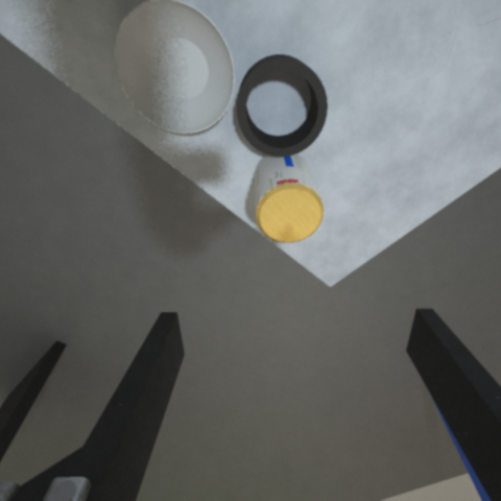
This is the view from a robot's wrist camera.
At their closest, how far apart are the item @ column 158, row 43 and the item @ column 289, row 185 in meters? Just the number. 0.073
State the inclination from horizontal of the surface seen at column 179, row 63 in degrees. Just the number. 0
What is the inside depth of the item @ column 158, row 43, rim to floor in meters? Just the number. 0.032
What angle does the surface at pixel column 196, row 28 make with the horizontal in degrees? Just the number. 44
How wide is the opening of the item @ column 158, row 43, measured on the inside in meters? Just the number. 0.113
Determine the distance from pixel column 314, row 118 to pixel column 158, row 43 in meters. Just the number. 0.178
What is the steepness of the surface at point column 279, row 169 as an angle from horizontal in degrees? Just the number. 90
